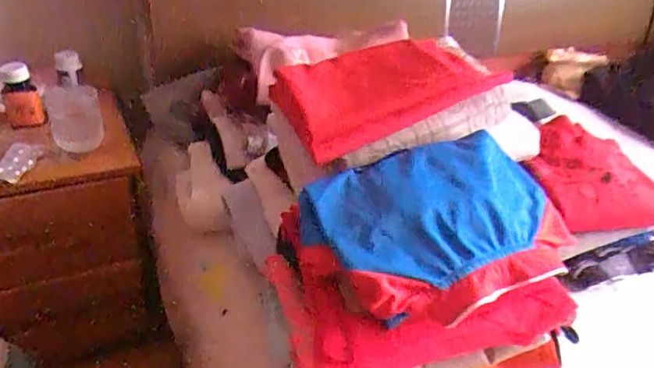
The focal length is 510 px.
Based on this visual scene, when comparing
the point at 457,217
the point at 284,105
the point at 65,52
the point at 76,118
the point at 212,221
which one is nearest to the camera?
the point at 457,217

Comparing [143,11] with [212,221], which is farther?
[143,11]

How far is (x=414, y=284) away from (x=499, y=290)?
3.21 inches

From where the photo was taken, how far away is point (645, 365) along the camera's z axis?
62.9 cm

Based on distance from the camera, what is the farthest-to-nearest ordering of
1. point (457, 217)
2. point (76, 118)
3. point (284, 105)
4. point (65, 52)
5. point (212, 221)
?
point (65, 52)
point (76, 118)
point (212, 221)
point (284, 105)
point (457, 217)

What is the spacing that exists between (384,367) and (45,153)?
658 millimetres

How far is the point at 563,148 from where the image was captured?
73.7 centimetres

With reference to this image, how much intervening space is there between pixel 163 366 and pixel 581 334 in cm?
59.9

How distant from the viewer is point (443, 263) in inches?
18.66

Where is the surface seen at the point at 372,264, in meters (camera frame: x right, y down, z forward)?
(0.043, 0.076, 0.478)

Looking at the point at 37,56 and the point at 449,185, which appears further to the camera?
the point at 37,56

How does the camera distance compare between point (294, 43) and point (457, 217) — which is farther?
point (294, 43)

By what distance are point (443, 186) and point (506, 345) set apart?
179 millimetres

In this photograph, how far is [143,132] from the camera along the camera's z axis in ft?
3.095

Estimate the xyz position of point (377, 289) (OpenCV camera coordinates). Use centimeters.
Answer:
(4.4, 9.2, 44.3)

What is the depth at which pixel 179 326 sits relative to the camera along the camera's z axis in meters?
0.793

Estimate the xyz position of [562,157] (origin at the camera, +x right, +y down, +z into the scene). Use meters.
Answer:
(0.337, -0.039, 0.729)

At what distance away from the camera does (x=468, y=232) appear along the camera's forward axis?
491mm

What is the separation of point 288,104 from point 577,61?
97.5 cm

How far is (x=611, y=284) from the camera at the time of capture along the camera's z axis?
2.428ft

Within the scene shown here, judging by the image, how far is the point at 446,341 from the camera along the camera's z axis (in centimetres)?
49.3

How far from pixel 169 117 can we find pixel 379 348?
63.0 centimetres

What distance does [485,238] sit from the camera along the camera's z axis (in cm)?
48.8
